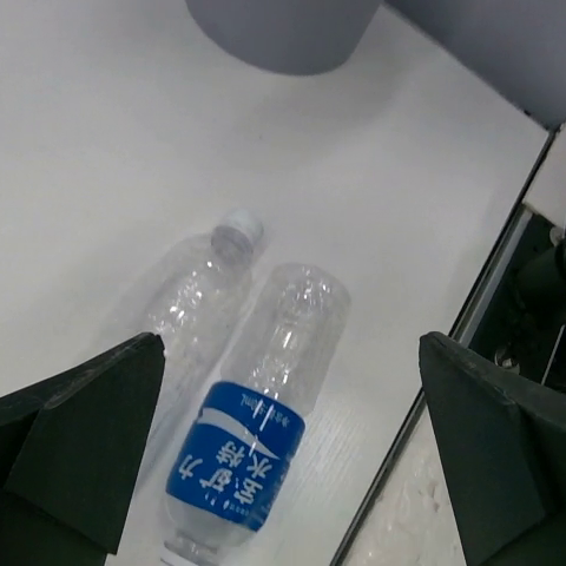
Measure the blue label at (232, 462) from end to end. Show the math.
Actual size ≈ 6.6 cm
Edges: (211, 512), (262, 395)
Size in pixels = √((262 − 211)² + (512 − 395)²) = 128 px
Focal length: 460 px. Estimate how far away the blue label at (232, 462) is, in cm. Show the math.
Distance = focal length × actual size / size in pixels = 460 × 6.6 / 128 = 23.7 cm
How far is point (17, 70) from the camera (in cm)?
36.7
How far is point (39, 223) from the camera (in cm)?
32.5
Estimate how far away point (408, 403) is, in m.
0.36
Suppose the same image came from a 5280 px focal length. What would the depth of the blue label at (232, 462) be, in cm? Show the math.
Distance = focal length × actual size / size in pixels = 5280 × 6.6 / 128 = 272.2 cm
